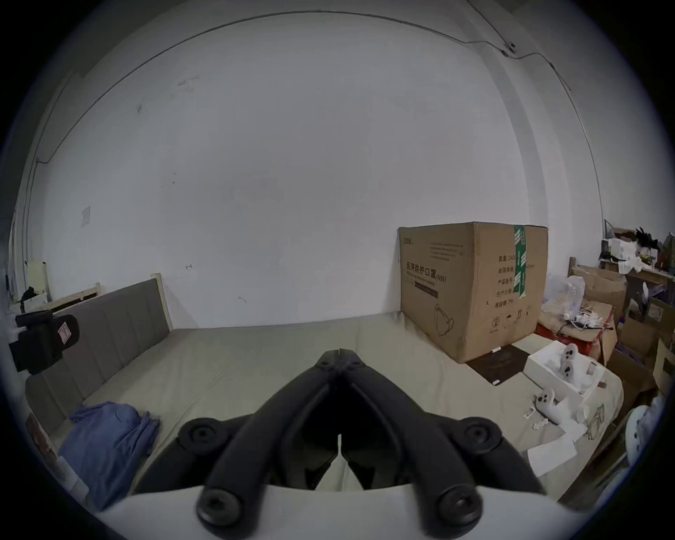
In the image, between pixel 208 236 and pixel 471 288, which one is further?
pixel 208 236

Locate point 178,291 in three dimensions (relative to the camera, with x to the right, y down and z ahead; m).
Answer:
(-1.001, 0.135, 0.998)

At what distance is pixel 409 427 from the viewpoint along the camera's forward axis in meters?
0.049

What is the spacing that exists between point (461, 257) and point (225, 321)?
124.0cm

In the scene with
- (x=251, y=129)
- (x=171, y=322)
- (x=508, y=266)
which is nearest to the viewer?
(x=508, y=266)

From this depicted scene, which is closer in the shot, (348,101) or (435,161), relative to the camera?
(348,101)

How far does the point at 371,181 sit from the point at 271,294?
2.777ft

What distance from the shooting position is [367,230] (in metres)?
1.084

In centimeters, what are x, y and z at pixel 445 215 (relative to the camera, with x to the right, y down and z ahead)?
(68.8, -35.0, 112.2)

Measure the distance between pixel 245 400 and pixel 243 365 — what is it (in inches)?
8.19

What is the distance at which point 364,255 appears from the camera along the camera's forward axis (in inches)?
43.42

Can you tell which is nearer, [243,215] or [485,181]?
[243,215]

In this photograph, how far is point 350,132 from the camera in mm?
977

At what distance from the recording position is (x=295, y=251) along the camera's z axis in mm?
1056

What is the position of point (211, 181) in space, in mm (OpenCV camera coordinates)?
(-730, -515, 933)

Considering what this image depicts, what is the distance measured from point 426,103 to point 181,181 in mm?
1682

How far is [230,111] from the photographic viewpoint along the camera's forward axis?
0.865 m

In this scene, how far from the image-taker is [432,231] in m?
0.758

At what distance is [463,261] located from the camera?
1.895 feet

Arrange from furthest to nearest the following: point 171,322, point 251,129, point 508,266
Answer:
1. point 171,322
2. point 251,129
3. point 508,266

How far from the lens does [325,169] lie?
1004 millimetres

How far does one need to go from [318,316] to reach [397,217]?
730mm

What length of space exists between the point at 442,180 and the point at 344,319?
3.485 feet
